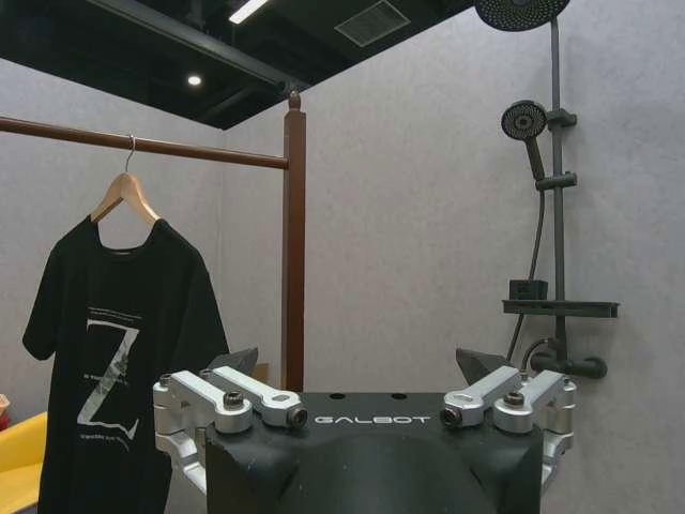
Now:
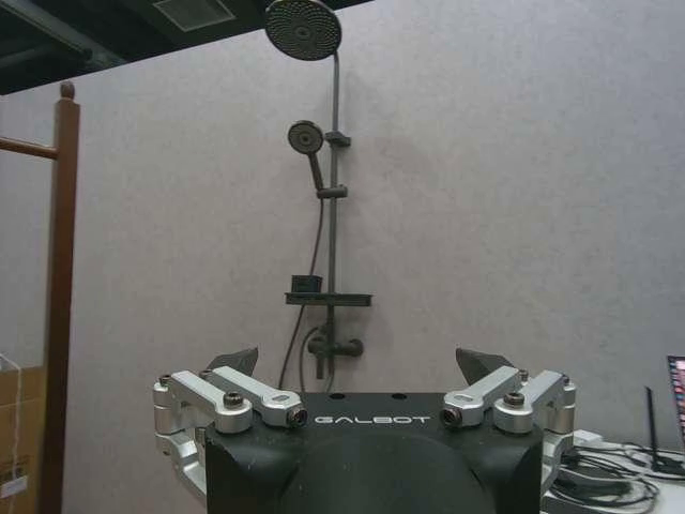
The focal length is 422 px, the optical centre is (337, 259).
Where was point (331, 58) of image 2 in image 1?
[548, 24]
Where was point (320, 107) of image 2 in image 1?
[533, 86]
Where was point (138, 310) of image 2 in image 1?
[340, 316]
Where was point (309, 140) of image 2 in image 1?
[529, 123]
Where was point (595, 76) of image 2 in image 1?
out of view
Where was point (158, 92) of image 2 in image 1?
[352, 102]
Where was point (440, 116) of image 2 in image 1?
out of view
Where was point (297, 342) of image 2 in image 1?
[515, 356]
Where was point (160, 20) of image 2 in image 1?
[339, 42]
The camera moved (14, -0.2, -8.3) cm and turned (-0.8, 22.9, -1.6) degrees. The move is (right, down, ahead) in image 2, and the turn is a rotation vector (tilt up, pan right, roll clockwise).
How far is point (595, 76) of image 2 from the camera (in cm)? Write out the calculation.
Same point in image 1: out of view, so can't triangulate
Depth by eye ~ 122.5 cm
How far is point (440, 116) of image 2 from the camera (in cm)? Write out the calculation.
Same point in image 1: out of view, so can't triangulate
Depth by eye ~ 139.1 cm
